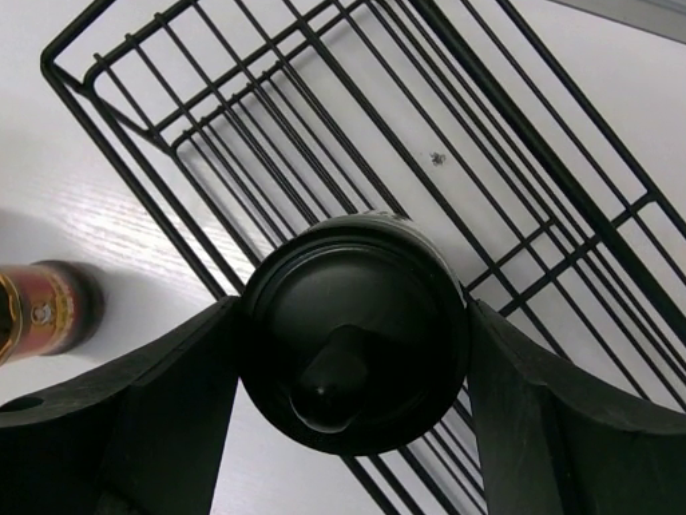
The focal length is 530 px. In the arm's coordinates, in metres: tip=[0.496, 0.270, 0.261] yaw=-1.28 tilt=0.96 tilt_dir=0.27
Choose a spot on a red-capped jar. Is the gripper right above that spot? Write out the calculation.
Red-capped jar: at (0, 315)
Where the gripper would land: (352, 311)
Error right in the image ≈ -0.180 m
Error up in the image ≈ -0.008 m
Image right, in the arm's axes = (cos(yaw), sin(yaw)) = (cos(-1.28), sin(-1.28)) = (0.287, -0.958)
Image up, in the arm's axes = (-sin(yaw), cos(yaw)) = (0.958, 0.287)
Move = error right × image right + error up × image up = -0.180 × (0.287, -0.958) + (-0.008) × (0.958, 0.287) = (-0.059, 0.170) m
Target = tip + move = (0.496, 0.270) + (-0.059, 0.170) = (0.437, 0.440) m
Length of the move = √((-0.059)² + 0.170²) = 0.180 m
Lined up (within 0.02 m)? 0.180 ≥ 0.02, so no
